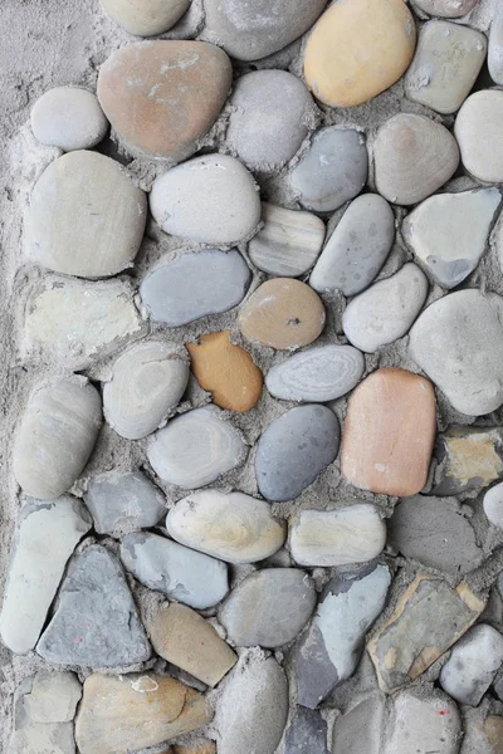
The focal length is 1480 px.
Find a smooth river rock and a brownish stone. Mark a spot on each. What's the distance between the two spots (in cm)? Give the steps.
Smooth river rock: pixel (226, 525), depth ≈ 124.8 cm
Brownish stone: pixel (389, 432), depth ≈ 124.2 cm
Difference across the image ≈ 15.8 cm
Depth difference = 124.8 - 124.2 = 0.6 cm
Total distance = √(difference across the image² + depth difference²) = √(15.8² + 0.6²) = 15.8 cm
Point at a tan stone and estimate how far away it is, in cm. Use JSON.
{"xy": [164, 94], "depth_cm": 117.8}
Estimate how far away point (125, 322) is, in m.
1.226
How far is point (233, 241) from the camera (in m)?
1.205
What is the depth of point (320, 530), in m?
1.257
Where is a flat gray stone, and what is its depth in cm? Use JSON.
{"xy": [94, 616], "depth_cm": 125.6}
